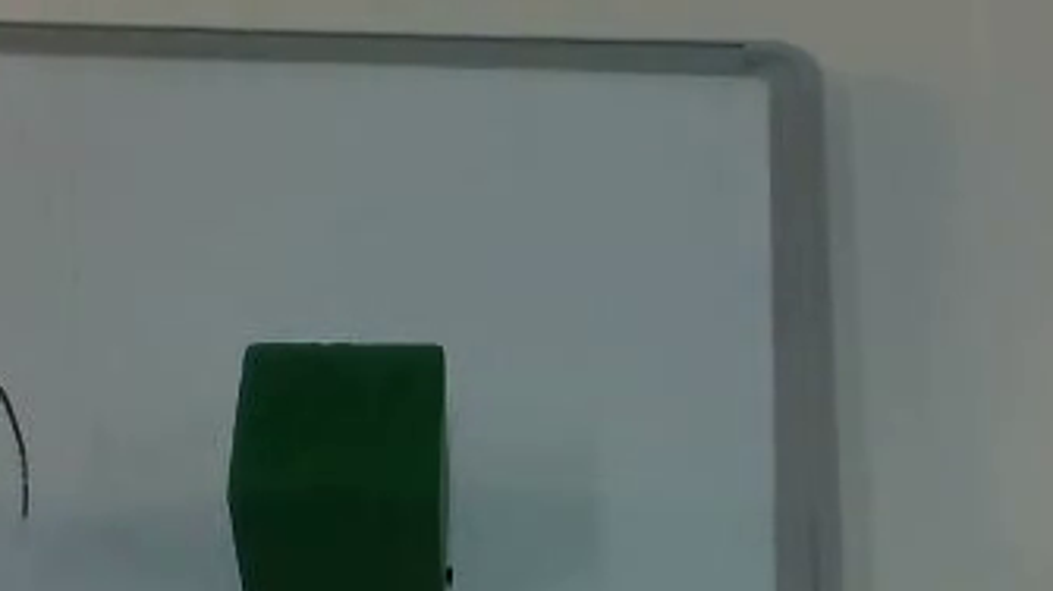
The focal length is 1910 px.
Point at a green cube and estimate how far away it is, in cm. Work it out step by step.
Position in the image: (337, 463)
Endpoints: (231, 481), (444, 485)
Apparent size = sqrt((444 - 231)^2 + (485 - 481)^2) = 213 px
Physical size ≈ 4.9 cm
Depth = focal length * physical size / apparent size = 1910 * 4.9 / 213 = 43.9 cm
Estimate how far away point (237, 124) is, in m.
0.599
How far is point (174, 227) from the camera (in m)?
0.569
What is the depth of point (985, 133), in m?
0.593
